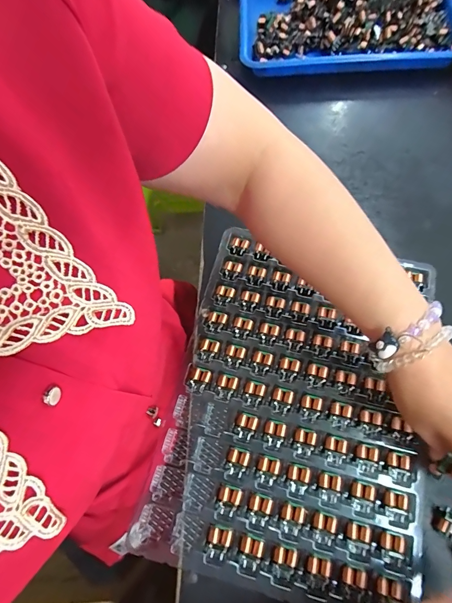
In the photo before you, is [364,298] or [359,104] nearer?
[364,298]

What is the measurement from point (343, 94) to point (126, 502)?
24.16 inches

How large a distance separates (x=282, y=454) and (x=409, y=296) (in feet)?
0.555

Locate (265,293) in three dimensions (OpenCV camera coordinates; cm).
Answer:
(4.5, -0.5, 33.8)

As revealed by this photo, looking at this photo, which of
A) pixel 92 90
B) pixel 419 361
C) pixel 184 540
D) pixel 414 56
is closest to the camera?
pixel 92 90

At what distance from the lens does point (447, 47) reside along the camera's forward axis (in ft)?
1.577

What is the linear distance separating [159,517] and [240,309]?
212 millimetres

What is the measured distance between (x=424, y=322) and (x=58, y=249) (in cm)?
23.4

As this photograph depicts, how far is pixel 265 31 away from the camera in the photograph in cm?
53.4

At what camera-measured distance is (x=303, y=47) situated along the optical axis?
1.705 feet

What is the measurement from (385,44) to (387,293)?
1.556 ft

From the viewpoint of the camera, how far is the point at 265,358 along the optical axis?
0.309 meters

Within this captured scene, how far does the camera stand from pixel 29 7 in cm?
13.5

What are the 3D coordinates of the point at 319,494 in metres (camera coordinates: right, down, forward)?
(0.083, 0.170, 0.247)

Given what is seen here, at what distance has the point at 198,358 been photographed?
0.310 metres

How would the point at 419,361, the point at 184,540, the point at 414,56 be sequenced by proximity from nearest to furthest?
the point at 419,361 → the point at 184,540 → the point at 414,56

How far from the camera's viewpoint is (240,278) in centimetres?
34.9

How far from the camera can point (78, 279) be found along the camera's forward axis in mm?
178

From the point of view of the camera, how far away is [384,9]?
1.628ft

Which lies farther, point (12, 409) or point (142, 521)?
point (142, 521)

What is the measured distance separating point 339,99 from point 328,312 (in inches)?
14.06

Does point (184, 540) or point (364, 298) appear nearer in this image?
point (364, 298)

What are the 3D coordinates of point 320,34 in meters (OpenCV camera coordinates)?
(0.147, -0.397, 0.514)
